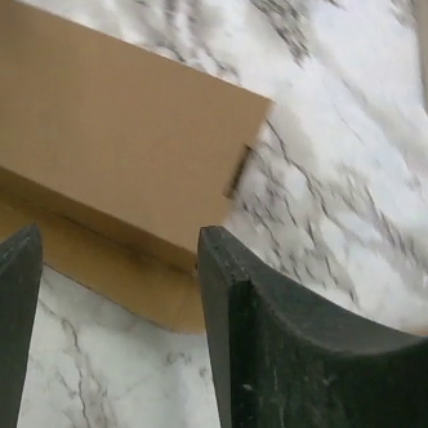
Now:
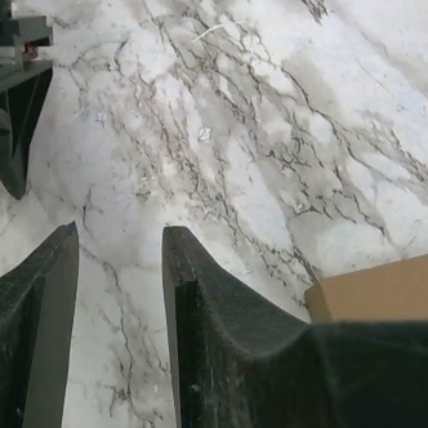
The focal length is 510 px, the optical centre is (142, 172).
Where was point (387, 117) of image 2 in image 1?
[363, 174]
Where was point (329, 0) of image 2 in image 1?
[311, 41]
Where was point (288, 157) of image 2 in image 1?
[260, 212]
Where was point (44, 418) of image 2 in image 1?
on the gripper
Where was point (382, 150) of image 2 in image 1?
[356, 209]
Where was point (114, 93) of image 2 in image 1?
hidden
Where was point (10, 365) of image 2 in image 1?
on the gripper
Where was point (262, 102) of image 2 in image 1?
hidden
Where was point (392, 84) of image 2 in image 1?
[370, 138]
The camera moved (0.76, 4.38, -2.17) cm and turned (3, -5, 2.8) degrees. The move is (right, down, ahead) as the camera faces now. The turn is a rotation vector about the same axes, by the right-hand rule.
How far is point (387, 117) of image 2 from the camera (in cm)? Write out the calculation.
Same point in image 1: (363, 174)
Lens distortion: small
With the camera's turn undone = (363, 174) rotated by (-3, 5, -2.8) degrees = (419, 189)
Parallax in y = 189 - 117 = 72 px
Pixels from centre = 189 - 172 = 17 px
Depth = (focal length * move down - pixels from centre * move ahead) / parallax = (510 * 4.38 - 17 * (-2.17)) / 72 = (2233.8 - (-36.89)) / 72 = 2270.69 / 72 = 31.5 cm
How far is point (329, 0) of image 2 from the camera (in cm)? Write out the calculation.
Same point in image 1: (311, 41)
Lens distortion: small
With the camera's turn undone = (311, 41) rotated by (-3, 5, -2.8) degrees = (353, 56)
Parallax in y = 56 - 0 = 56 px
Pixels from centre = 56 - 172 = -116 px
Depth = (focal length * move down - pixels from centre * move ahead) / parallax = (510 * 4.38 - (-116) * (-2.17)) / 56 = (2233.8 - 251.72) / 56 = 1982.08 / 56 = 35.4 cm
